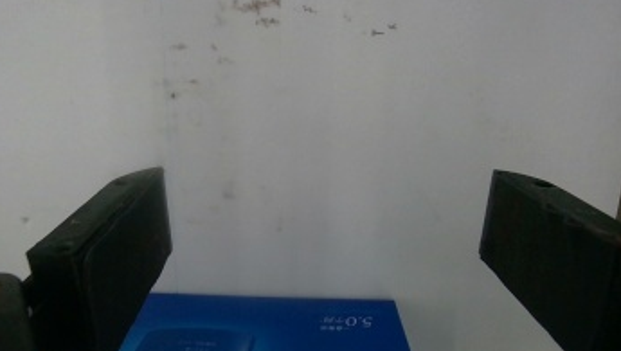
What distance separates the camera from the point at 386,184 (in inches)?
10.44

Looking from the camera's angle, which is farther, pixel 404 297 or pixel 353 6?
pixel 404 297

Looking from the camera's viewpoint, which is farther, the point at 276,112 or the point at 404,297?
the point at 404,297

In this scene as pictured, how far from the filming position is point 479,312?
0.286 meters

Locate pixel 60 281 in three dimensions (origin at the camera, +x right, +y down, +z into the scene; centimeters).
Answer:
(-4.1, 1.7, 6.2)

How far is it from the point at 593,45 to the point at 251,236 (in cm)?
24.8

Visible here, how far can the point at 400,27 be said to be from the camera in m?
0.243

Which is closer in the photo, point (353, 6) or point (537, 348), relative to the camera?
point (353, 6)

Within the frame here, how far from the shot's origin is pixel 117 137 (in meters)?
0.262

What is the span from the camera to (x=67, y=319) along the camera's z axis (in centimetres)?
6.3

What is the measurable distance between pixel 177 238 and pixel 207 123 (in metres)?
0.087

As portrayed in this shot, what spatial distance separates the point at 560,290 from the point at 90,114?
27.7 cm

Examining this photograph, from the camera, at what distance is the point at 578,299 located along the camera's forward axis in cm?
7.0

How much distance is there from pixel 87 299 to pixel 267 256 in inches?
8.61

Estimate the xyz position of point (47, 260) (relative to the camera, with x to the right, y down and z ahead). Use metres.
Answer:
(-0.042, 0.014, 0.061)

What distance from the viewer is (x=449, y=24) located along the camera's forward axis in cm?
24.2

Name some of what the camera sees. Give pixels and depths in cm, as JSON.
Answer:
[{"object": "blue box", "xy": [265, 339], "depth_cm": 23.9}]

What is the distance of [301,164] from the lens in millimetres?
263
